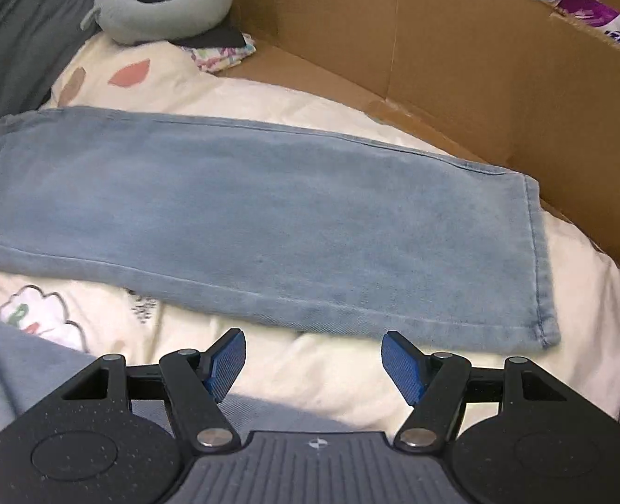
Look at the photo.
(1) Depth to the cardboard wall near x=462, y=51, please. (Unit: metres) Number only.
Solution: 0.313
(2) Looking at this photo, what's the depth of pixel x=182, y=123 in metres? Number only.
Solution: 0.411
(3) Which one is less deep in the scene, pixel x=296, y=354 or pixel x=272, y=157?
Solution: pixel x=296, y=354
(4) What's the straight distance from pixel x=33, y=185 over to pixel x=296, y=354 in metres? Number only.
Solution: 0.458
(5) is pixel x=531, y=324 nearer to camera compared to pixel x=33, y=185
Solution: yes
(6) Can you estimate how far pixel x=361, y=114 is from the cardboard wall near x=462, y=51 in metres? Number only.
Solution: 0.151
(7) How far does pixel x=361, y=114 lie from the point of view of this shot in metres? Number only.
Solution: 0.410
